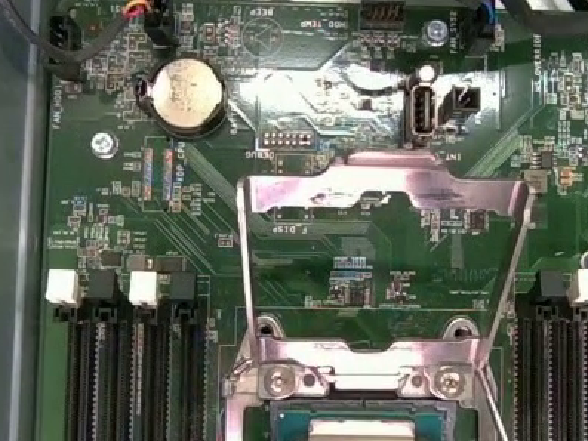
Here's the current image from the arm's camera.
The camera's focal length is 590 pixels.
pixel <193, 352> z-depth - 163mm
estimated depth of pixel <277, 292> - 167mm
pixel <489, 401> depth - 153mm
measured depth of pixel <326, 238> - 168mm
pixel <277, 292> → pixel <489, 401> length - 65mm
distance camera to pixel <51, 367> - 164mm
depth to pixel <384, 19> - 172mm
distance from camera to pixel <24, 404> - 161mm
